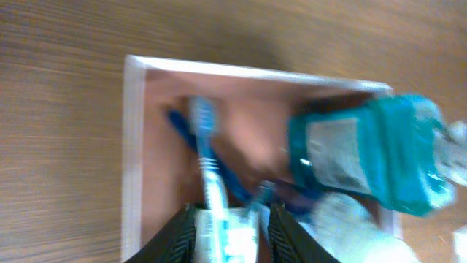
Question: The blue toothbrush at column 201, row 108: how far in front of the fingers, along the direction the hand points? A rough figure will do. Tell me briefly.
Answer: Roughly 0.13 meters ahead of the tips.

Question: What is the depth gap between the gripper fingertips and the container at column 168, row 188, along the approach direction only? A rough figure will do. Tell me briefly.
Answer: Approx. 0.10 meters.

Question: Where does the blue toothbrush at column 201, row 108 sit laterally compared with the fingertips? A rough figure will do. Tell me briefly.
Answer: 0.03 meters left.

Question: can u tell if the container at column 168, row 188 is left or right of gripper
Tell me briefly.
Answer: Left, judging by the image.

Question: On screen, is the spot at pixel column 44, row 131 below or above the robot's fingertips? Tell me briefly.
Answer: The spot at pixel column 44, row 131 appears above the robot's fingertips in the 2D image.

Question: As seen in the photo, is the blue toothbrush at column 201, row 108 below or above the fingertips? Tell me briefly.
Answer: The blue toothbrush at column 201, row 108 appears above the fingertips in the photo.

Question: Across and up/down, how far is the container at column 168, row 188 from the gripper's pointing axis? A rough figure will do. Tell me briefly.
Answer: Shift 0.06 meters left and 0.07 meters down.

